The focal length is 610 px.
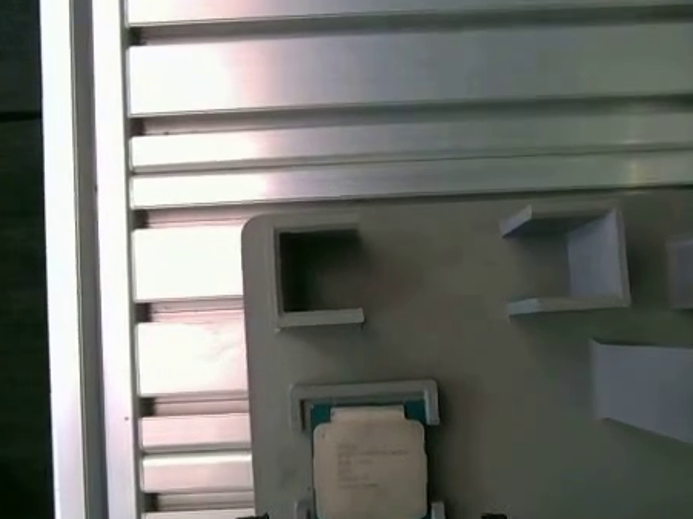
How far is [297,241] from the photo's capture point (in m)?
0.235

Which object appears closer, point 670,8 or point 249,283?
point 249,283

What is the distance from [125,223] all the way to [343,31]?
0.127 m

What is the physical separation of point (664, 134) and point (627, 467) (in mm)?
143

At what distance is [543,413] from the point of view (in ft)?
0.811

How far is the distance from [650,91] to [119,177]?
0.232 meters

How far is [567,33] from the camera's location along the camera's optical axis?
271mm

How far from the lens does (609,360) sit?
23.8 centimetres

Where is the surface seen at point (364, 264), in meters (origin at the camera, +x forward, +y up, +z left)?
(0.253, -0.003, -0.008)

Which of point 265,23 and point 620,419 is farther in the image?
point 265,23

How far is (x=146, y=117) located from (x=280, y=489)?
0.167 m

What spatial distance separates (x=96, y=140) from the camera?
267mm

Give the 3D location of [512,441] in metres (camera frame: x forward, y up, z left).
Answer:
(0.246, -0.075, -0.068)

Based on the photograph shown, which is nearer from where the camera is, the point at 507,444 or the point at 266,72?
the point at 507,444

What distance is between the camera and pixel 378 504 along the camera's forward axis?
0.746ft

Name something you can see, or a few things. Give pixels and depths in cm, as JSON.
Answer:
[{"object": "cpu", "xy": [372, 472], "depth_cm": 22.8}]

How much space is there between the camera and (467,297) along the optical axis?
0.252 metres

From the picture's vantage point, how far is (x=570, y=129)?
268 millimetres
